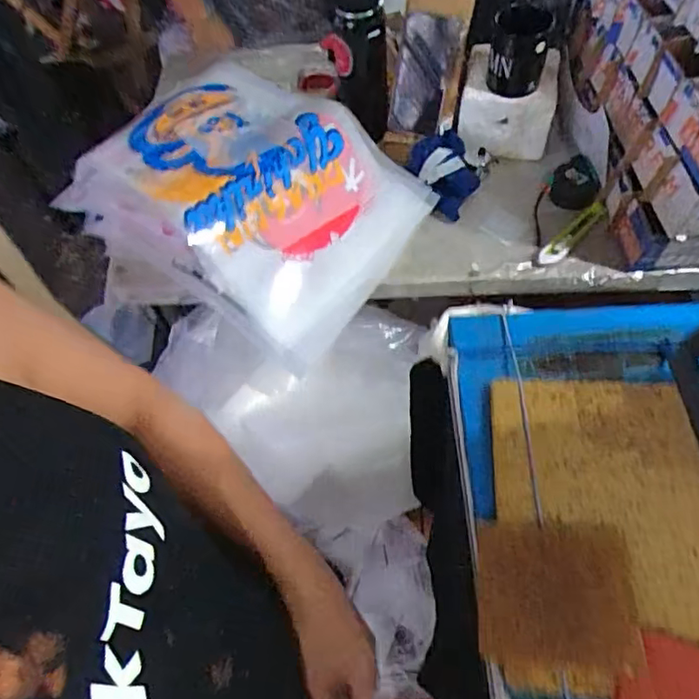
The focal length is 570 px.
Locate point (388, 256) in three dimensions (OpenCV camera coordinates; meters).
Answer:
(0.060, -0.144, 0.885)

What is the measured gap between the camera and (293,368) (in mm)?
879

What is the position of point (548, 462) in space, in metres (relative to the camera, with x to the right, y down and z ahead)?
(0.173, 0.098, 0.494)

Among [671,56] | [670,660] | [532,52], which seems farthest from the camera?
[532,52]

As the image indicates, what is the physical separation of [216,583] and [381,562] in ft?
3.372

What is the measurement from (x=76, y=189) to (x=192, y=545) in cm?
69.2

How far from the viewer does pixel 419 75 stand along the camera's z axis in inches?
45.58

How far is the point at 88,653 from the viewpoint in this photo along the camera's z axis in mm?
241

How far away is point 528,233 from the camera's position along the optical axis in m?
0.907

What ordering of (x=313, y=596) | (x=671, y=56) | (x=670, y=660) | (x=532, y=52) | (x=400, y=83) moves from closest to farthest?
(x=670, y=660) < (x=313, y=596) < (x=671, y=56) < (x=532, y=52) < (x=400, y=83)

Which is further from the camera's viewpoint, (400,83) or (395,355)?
(400,83)

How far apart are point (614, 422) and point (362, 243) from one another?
486 mm

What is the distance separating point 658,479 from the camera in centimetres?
48.5

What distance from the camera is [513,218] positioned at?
36.42 inches

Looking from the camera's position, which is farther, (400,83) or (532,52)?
(400,83)

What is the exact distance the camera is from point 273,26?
149.6 centimetres

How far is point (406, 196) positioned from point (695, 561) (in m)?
0.638

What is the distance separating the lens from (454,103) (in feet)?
3.179

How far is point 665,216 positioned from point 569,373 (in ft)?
1.225

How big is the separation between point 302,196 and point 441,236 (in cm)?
22.9

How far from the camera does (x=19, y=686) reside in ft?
0.667

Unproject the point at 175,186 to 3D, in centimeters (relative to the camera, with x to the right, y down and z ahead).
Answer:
(-24.1, -22.5, 78.5)

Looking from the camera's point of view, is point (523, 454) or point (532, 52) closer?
point (523, 454)
